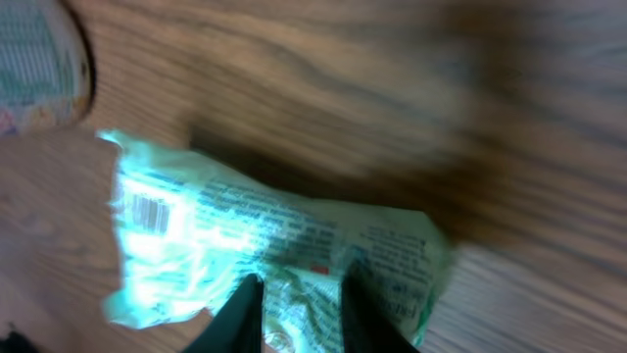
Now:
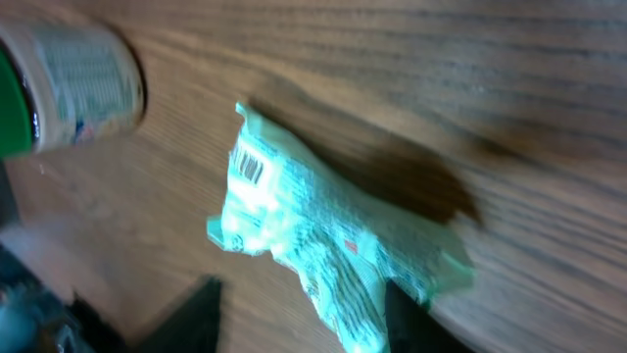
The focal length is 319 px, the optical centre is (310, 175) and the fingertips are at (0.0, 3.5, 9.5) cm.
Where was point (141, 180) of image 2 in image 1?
[89, 187]
